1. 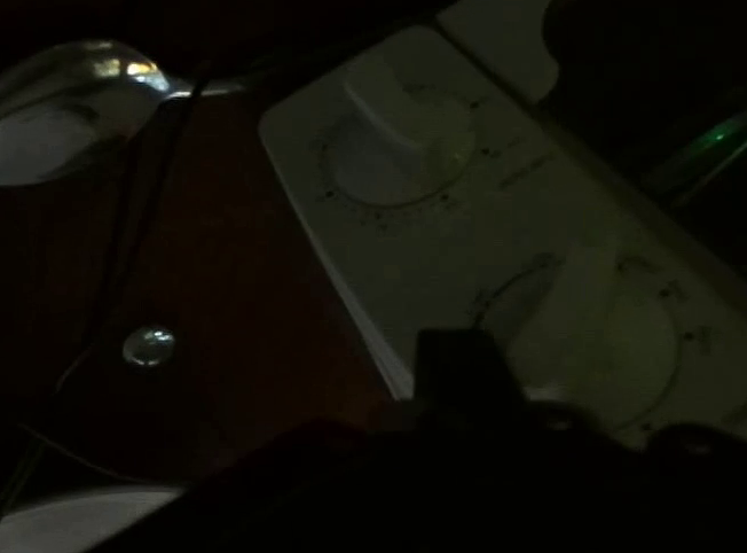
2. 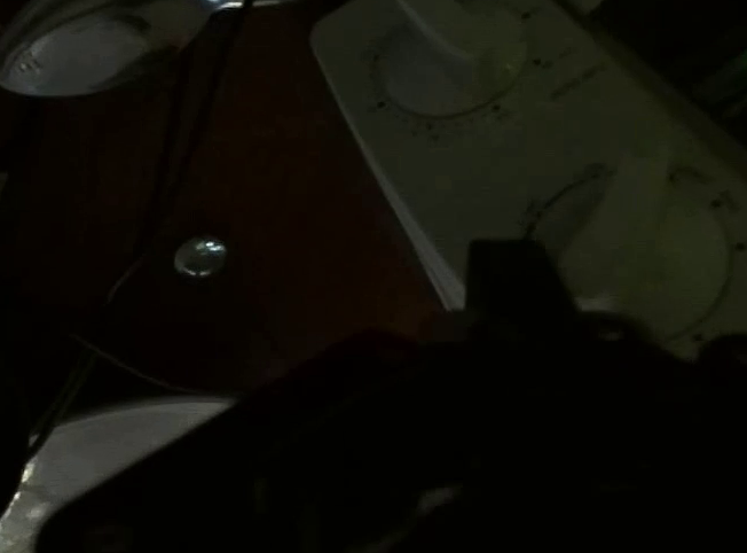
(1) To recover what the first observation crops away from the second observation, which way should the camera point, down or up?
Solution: Down.
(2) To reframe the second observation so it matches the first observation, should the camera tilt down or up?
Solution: Up.
